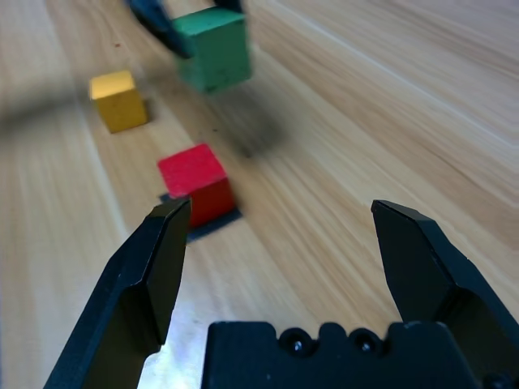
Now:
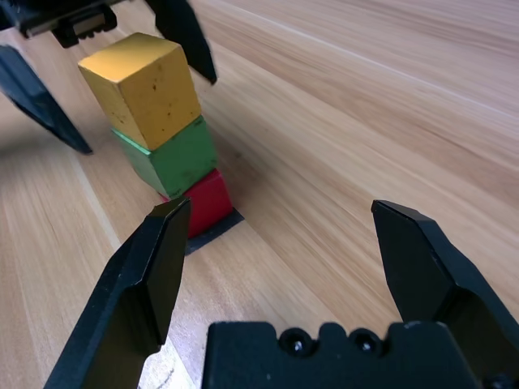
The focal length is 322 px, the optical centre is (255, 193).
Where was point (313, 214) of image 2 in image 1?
[309, 221]
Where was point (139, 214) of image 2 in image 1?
[145, 200]
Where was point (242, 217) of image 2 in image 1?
[242, 216]
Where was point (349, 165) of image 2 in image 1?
[351, 178]
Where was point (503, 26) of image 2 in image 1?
out of view
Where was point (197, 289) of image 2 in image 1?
[191, 278]
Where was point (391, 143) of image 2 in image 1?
[395, 161]
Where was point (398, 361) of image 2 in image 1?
on the gripper
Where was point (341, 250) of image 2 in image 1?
[331, 260]
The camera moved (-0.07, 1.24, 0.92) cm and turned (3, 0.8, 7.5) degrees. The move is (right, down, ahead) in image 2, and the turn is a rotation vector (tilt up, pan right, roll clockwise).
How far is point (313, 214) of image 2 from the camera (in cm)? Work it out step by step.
Match in image 1: (309, 221)
Lens distortion: small
With the camera's turn undone = (309, 221) rotated by (-3, -0.8, -7.5) degrees = (309, 231)
Parallax in y = 231 − 214 = 17 px
Pixels from centre = 231 − 193 = 38 px
Depth = (focal length × move down − pixels from centre × move ahead) / parallax = (322 × 1.24 − 38 × 0.92) / 17 = (399.28 − 34.96) / 17 = 364.32 / 17 = 21.4 cm
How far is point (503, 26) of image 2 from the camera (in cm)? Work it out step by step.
Match in image 1: out of view, so can't triangulate
Depth by eye ≈ 33.4 cm
